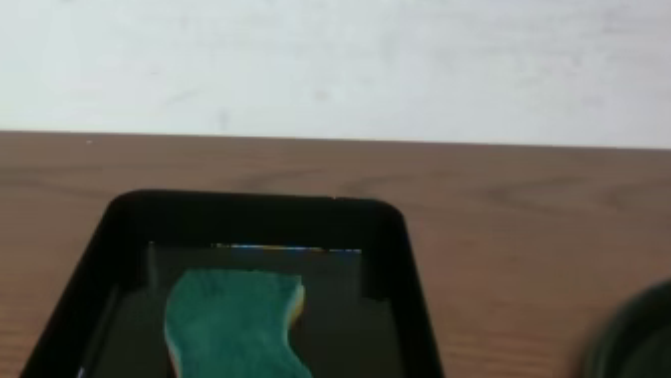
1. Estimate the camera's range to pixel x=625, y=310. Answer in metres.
0.379 m
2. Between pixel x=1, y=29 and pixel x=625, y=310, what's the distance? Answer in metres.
0.529 m
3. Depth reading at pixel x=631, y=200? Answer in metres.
0.551 m
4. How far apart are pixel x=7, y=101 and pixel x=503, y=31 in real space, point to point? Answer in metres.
0.449 m
